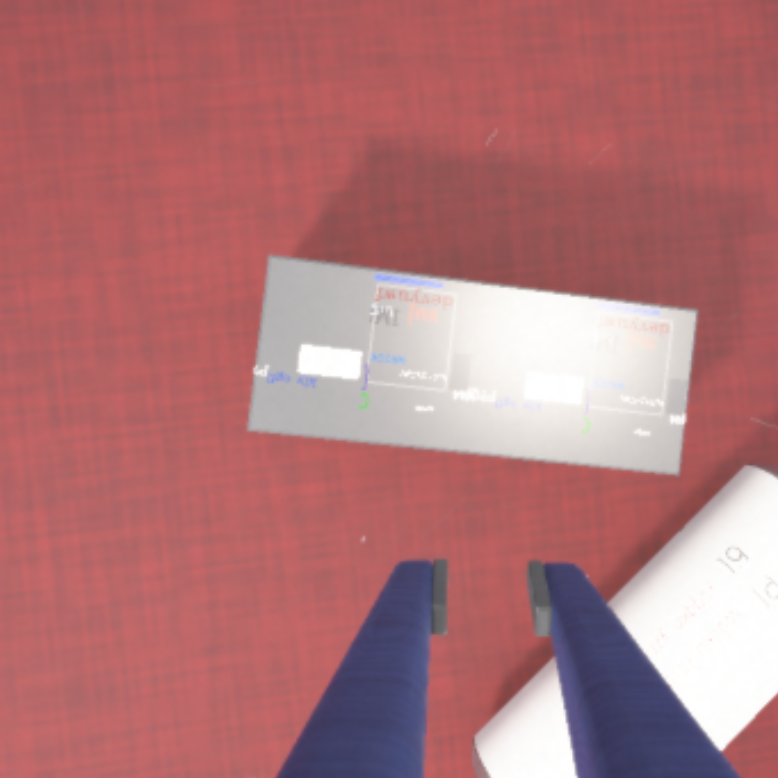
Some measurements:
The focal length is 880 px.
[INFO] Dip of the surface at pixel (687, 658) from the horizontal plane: 25°
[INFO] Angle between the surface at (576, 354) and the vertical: 90°
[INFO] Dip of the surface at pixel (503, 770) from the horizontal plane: 58°
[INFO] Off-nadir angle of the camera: 5°
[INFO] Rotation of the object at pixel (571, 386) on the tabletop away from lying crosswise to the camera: 7°
